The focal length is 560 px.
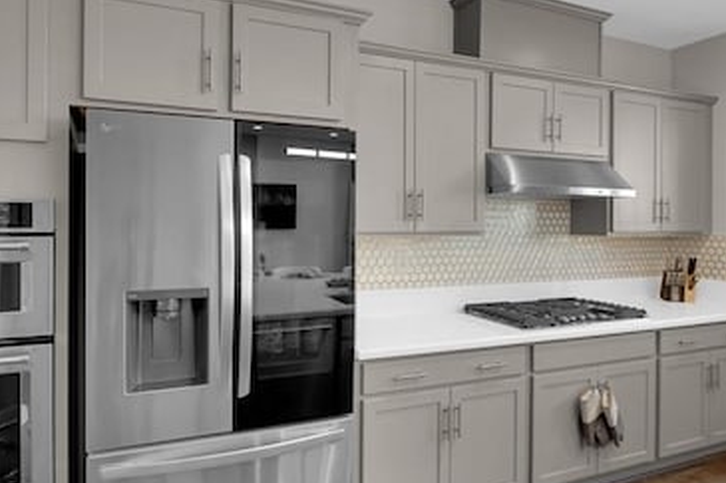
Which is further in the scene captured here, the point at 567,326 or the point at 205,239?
the point at 567,326

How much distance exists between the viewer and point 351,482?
221cm

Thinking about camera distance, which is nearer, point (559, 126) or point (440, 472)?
point (440, 472)

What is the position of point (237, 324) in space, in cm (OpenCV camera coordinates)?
(-44, 29, 196)

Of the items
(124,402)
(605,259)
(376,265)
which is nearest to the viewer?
(124,402)

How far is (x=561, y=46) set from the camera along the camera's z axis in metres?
3.35

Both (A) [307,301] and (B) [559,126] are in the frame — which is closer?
(A) [307,301]

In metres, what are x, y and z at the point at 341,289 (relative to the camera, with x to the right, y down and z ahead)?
(-0.09, 0.18, 2.14)

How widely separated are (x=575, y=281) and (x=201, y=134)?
2.77 metres

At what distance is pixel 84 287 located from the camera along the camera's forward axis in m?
1.77

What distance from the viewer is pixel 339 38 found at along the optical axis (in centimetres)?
227

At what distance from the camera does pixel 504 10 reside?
10.3 ft

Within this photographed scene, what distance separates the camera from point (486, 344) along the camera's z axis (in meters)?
2.63

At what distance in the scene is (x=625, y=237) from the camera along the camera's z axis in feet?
13.0

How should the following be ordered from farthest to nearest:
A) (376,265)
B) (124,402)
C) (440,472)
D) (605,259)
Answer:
1. (605,259)
2. (376,265)
3. (440,472)
4. (124,402)

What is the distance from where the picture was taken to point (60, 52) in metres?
1.83

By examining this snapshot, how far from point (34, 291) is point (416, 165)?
5.83 ft

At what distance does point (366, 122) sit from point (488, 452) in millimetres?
1669

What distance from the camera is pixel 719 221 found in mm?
3845

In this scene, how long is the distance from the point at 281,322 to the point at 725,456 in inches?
124

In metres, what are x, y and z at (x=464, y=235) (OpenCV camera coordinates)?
(0.57, -0.04, 3.19)

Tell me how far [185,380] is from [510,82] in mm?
2263

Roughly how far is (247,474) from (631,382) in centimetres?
216
